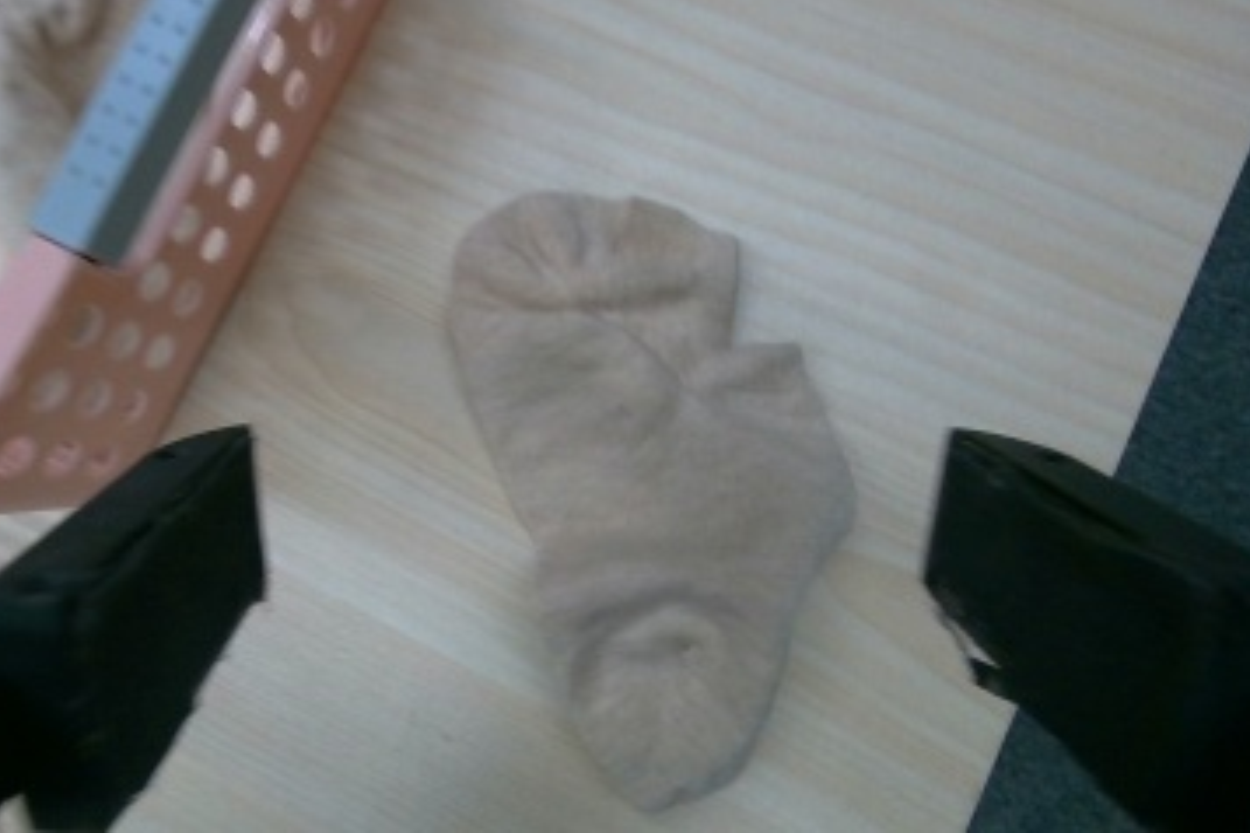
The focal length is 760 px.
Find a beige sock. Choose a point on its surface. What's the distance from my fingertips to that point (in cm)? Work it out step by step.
Where the fingertips would meet: at (584, 456), depth ≈ 11.2 cm
Beige sock: at (656, 432), depth ≈ 19.8 cm
Forward = object depth - fingertip depth = 19.8 - 11.2 = 8.6 cm
Right of the fingertips ≈ 2.6 cm
Down from the fingertips ≈ -0.1 cm
Distance = √(forward² + right² + down²) = √(8.6² + 2.6² + (-0.1)²) = 9.0 cm
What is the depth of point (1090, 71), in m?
0.201
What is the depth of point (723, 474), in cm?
19.6
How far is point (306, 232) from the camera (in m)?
0.211
